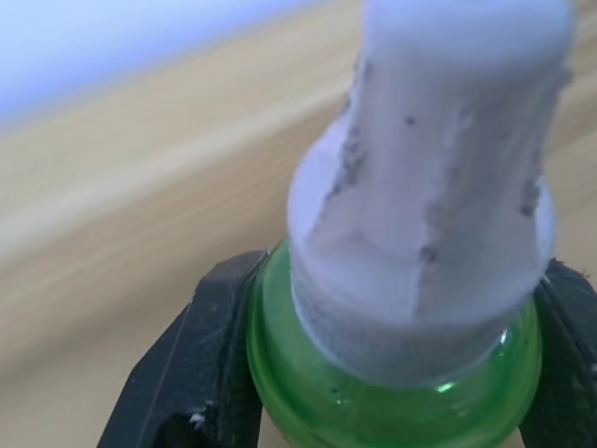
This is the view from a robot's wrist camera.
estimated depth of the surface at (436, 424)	6.1cm
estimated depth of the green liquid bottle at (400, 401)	6.0cm
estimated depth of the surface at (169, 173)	16.9cm
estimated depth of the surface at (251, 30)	20.9cm
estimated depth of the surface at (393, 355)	5.4cm
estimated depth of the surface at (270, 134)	17.4cm
